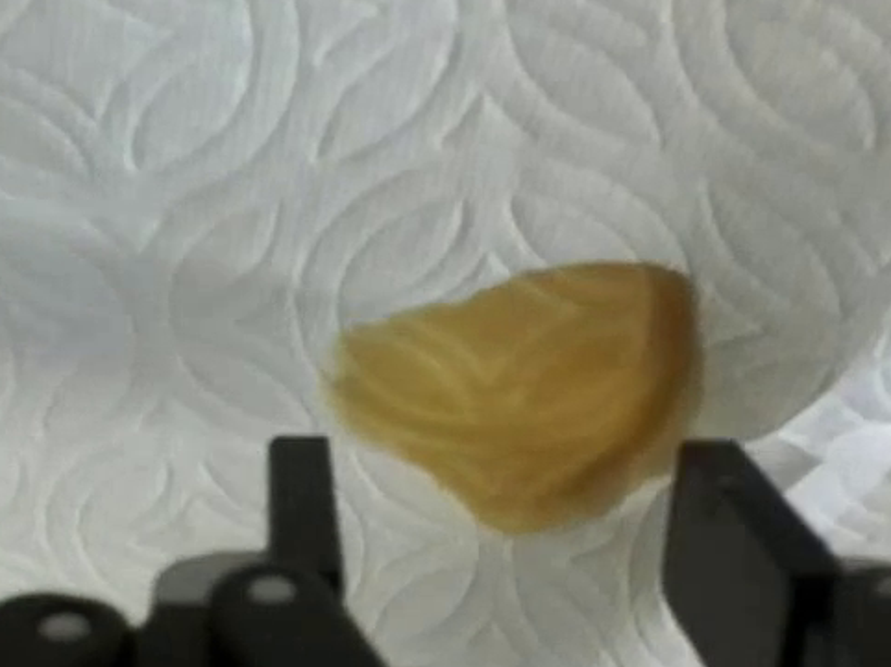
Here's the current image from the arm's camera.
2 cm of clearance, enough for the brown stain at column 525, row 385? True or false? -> False.
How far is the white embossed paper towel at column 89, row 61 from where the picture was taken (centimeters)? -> 18.5
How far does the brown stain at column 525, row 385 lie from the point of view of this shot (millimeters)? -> 213
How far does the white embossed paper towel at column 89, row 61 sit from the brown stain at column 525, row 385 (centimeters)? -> 8.3
